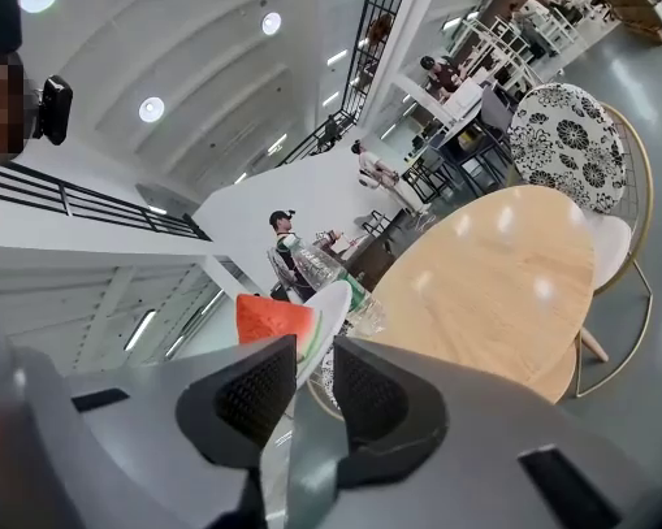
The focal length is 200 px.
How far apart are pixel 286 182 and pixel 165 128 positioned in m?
3.193

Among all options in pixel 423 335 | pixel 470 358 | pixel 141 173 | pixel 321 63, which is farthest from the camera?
pixel 321 63

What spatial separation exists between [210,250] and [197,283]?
1148 mm

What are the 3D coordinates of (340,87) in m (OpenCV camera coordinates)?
(0.360, -5.097, 4.413)

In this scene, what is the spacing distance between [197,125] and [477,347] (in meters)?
5.962

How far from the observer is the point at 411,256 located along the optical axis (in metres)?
0.618

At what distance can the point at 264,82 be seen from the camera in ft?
12.860

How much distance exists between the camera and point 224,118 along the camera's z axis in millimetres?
3992

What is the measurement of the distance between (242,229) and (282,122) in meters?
4.095

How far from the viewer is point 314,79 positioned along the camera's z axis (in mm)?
4106

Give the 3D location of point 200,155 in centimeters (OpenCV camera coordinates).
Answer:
(-367.7, -305.4, 437.0)

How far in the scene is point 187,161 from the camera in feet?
13.529

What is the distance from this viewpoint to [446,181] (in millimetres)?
2822

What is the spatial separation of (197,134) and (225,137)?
3.243 feet

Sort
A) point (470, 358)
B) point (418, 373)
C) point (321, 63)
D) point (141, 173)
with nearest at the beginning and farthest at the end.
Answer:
1. point (418, 373)
2. point (470, 358)
3. point (141, 173)
4. point (321, 63)

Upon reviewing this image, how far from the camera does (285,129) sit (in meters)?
5.251

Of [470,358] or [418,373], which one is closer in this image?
[418,373]

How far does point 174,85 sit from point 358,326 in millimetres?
5175

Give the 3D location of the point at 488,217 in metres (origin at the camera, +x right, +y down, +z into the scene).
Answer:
(0.375, -0.102, 0.394)

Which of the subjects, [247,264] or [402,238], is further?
[247,264]

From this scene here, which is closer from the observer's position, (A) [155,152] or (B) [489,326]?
(B) [489,326]

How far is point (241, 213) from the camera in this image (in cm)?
378.4

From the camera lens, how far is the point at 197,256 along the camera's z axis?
2.844 m
